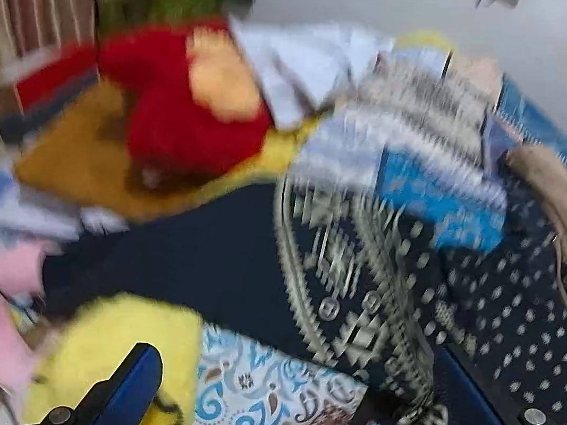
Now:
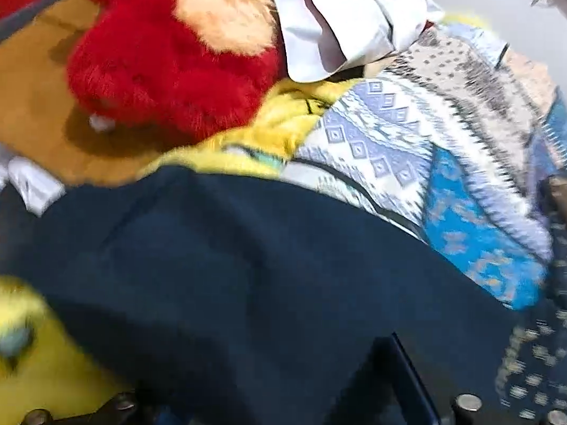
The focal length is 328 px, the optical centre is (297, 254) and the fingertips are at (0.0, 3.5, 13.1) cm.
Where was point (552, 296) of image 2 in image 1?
[513, 233]
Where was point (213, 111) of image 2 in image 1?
[230, 156]
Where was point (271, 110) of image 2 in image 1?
[270, 147]
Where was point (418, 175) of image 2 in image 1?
[372, 171]
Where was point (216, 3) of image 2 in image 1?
[218, 83]
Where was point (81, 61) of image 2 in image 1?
[136, 135]
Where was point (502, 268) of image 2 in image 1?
[464, 223]
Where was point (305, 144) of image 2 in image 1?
[294, 165]
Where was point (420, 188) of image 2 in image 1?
[373, 178]
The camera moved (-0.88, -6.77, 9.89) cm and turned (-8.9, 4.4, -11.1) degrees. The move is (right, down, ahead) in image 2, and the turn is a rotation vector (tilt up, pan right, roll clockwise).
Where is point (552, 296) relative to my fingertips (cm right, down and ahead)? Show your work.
Same point in image 1: (513, 233)
Lens distortion: too large to triangulate
Depth ~ 24.1 cm
Right of the camera ~ 24.3 cm
Down from the camera ~ 4.0 cm
From the fingertips = (right, down, depth) - fingertips = (24.3, 4.0, 24.1) - (0.0, 3.5, 13.1) = (24.3, 0.5, 11.0) cm
Would closing now pinch that exact spot? no
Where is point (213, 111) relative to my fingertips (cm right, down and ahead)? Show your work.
Same point in image 1: (230, 156)
Lens distortion: too large to triangulate
Depth ~ 21.7 cm
Right of the camera ~ -6.1 cm
Down from the camera ~ -10.4 cm
From the fingertips = (right, down, depth) - fingertips = (-6.1, -10.4, 21.7) - (0.0, 3.5, 13.1) = (-6.1, -13.9, 8.6) cm
Would closing now pinch that exact spot? no
